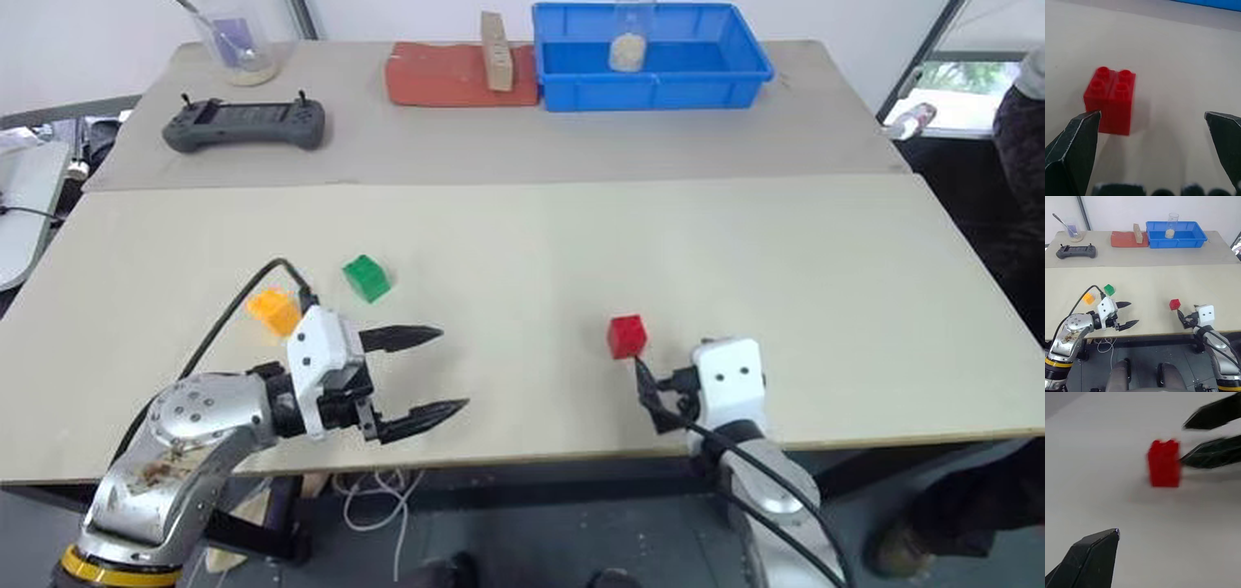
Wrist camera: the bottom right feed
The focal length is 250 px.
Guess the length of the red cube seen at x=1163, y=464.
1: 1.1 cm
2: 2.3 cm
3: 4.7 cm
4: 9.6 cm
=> 3
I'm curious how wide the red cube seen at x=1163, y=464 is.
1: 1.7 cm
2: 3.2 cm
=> 2
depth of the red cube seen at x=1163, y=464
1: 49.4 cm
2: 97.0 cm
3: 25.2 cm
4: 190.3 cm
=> 3
